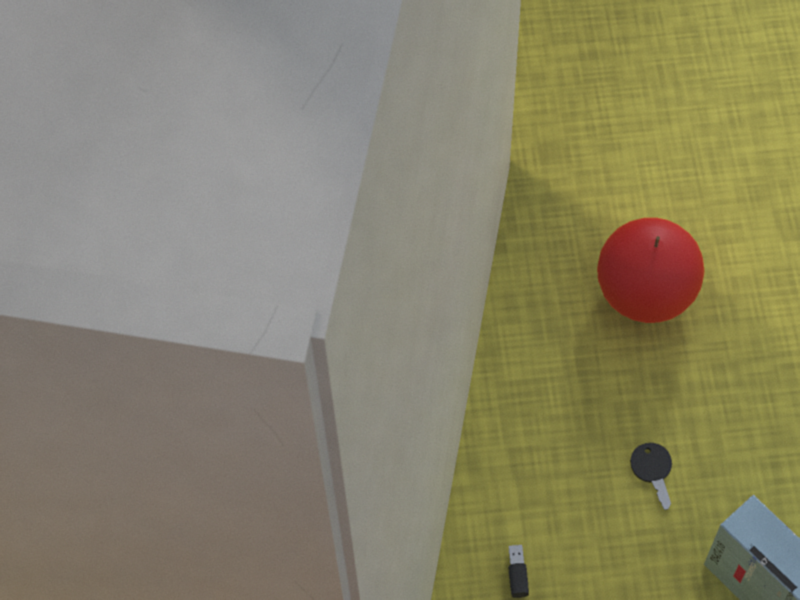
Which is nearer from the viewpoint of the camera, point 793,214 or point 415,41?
point 415,41

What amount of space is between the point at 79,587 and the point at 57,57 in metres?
0.24

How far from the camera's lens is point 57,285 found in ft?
1.39

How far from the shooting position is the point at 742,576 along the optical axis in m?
0.99

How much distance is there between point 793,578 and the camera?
37.41 inches

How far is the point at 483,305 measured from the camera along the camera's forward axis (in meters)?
1.10

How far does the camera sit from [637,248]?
1062mm

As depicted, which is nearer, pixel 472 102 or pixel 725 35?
pixel 472 102

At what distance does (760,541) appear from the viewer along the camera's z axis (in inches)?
37.83

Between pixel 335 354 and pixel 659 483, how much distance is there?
64.5 centimetres

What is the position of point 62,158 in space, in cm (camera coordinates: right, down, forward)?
(-8.9, -3.7, 44.2)

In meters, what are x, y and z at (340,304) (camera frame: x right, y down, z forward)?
(-0.015, 0.001, 0.434)

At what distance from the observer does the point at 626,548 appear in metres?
1.03

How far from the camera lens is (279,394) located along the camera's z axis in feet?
1.42

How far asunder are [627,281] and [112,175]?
0.66 m

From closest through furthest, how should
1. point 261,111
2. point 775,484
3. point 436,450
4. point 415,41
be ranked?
point 261,111 → point 415,41 → point 436,450 → point 775,484

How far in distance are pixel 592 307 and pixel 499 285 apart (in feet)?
0.21
